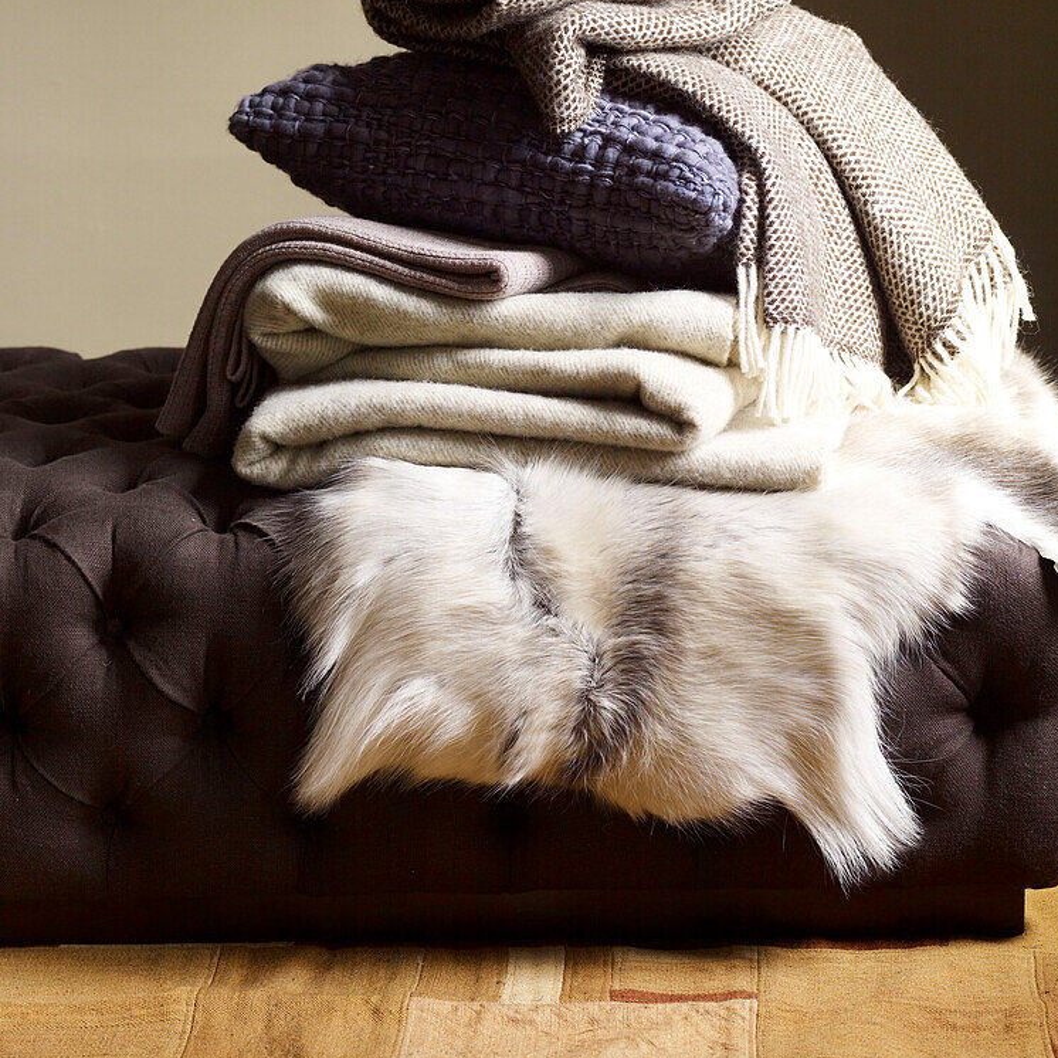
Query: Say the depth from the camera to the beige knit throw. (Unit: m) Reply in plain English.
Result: 2.04 meters.
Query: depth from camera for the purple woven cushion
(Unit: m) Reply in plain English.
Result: I'd say 1.98 meters.
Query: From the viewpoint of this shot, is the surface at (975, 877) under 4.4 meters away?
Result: Yep
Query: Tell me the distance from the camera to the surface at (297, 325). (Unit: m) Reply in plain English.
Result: Somewhere near 1.93 meters.
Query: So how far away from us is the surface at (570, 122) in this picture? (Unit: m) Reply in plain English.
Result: 1.95 meters or so.
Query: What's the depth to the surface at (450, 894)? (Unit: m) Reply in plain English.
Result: The camera is 1.91 meters from the surface at (450, 894).
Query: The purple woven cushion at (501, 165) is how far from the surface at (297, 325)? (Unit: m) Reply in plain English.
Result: Just about 0.23 meters.
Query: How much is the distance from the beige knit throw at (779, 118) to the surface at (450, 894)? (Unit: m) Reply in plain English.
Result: 0.76 meters
